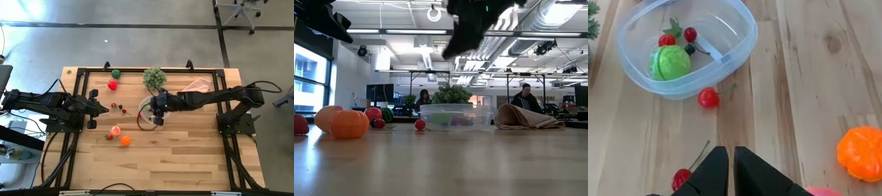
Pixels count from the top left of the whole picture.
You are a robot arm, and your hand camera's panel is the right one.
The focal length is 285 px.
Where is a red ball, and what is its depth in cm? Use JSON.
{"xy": [707, 97], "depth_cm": 34.1}
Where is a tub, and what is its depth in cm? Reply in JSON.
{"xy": [724, 29], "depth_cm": 41.9}
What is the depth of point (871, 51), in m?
0.354
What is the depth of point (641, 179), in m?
0.320
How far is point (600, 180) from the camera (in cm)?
32.8
